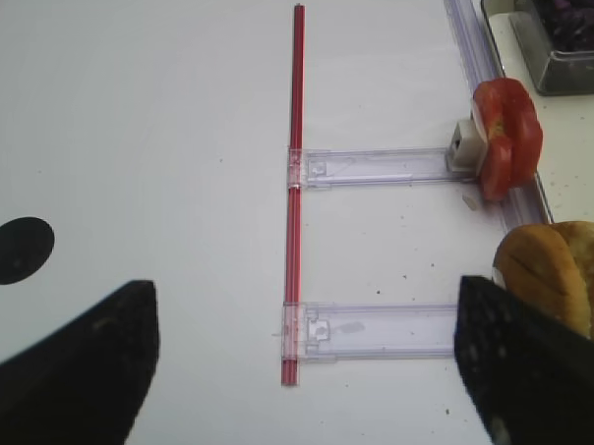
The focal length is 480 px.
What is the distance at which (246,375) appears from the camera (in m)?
0.33

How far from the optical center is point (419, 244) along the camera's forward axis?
0.36m

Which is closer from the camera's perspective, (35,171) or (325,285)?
(325,285)

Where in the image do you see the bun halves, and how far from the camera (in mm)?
(564,277), 246 mm

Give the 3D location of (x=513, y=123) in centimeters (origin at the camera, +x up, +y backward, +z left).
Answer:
(6.9, -33.3, -15.1)

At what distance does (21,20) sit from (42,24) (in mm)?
31

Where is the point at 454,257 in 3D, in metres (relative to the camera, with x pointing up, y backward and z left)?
(-0.026, -0.355, -0.116)

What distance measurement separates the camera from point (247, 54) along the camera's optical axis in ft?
1.60

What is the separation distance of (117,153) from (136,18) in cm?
19.6

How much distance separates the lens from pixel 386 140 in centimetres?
41.5

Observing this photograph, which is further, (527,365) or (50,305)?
(50,305)

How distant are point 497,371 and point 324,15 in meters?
0.48

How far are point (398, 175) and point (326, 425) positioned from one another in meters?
0.20

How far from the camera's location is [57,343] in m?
0.09

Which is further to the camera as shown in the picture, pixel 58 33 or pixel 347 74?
pixel 58 33

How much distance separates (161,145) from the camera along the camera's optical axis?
43.5 centimetres

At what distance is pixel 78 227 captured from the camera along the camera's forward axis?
1.306ft

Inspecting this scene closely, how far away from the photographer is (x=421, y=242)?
363 mm
